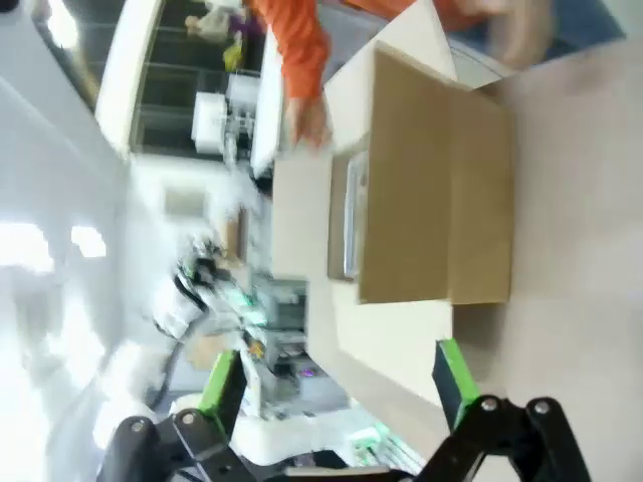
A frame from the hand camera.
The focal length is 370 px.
(1) What depth does the camera see the spot at pixel (x=631, y=288) at? Roughly is fine. Say it as you would aloud.
Solution: ten inches
(2) If I'm looking through this camera, how far away is the spot at pixel (x=582, y=145)? Roughly is fine. Say it as you would aloud.
Solution: twelve inches
(3) distance from camera to the spot at pixel (x=602, y=294)? Roughly is fine. Say it as you would aloud.
Solution: eleven inches
